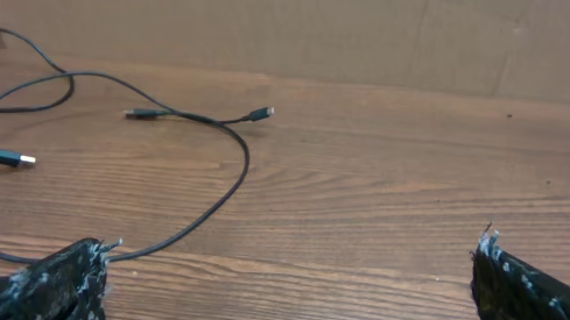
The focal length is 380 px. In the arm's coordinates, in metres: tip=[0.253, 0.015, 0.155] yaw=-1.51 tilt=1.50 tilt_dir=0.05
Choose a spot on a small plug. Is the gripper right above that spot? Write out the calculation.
Small plug: pixel (12, 158)
Where the gripper would land: below the picture
Error right in the picture: about -0.254 m
Error up in the picture: about 0.227 m
Picture right, in the arm's axes = (cos(yaw), sin(yaw)) = (cos(-1.51), sin(-1.51)) = (0.061, -0.998)
Picture up, in the arm's axes = (-sin(yaw), cos(yaw)) = (0.998, 0.061)
Move = error right * picture right + error up * picture up = -0.254 * (0.061, -0.998) + 0.227 * (0.998, 0.061) = (0.211, 0.267) m
Target = tip + move = (0.253, 0.015) + (0.211, 0.267) = (0.464, 0.282) m
Length of the move = sqrt(0.211^2 + 0.267^2) = 0.340 m
Lined up (within 0.02 m)? 0.340 >= 0.02, so no
